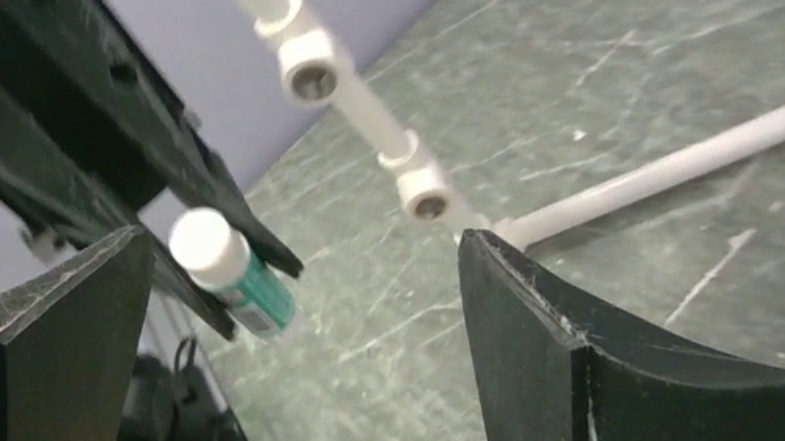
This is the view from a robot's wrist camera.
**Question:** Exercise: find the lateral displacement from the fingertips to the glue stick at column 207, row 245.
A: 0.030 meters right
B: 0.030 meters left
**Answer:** B

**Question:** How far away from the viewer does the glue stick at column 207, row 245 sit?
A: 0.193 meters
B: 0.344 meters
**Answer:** A

